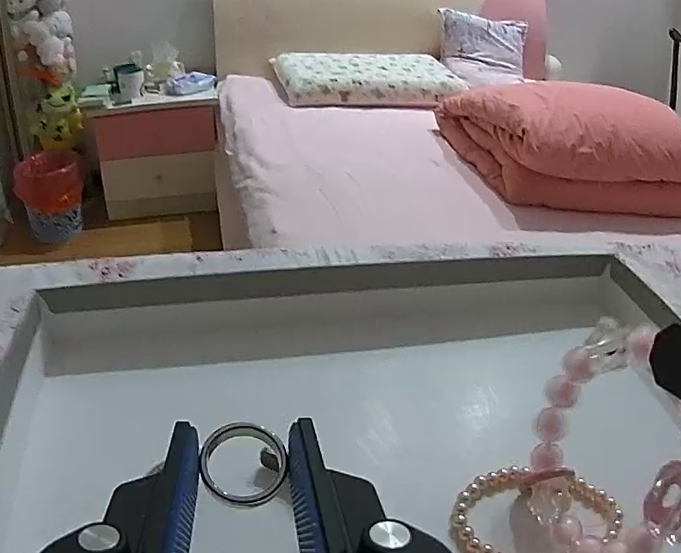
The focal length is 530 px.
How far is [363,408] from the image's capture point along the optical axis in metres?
0.222

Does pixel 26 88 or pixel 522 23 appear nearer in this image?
pixel 26 88

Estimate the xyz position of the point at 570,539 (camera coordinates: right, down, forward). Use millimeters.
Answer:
(88, 92, 160)

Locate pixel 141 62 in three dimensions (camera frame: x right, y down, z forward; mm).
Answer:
(-762, -875, 1875)

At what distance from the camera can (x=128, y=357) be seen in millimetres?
229

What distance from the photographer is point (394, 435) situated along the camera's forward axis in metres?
0.211

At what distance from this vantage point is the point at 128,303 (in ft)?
0.764

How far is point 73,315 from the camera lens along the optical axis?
0.226 m

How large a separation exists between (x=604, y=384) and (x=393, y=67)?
1.790 meters

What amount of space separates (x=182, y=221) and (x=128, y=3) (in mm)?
920

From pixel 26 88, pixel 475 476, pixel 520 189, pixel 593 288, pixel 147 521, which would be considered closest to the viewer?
pixel 147 521

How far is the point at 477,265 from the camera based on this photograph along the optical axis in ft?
0.905

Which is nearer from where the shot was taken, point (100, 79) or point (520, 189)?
point (520, 189)

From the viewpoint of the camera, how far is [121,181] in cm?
181.1

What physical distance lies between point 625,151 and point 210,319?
3.946ft

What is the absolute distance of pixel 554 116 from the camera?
112.2cm

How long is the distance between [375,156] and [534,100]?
44.2 centimetres
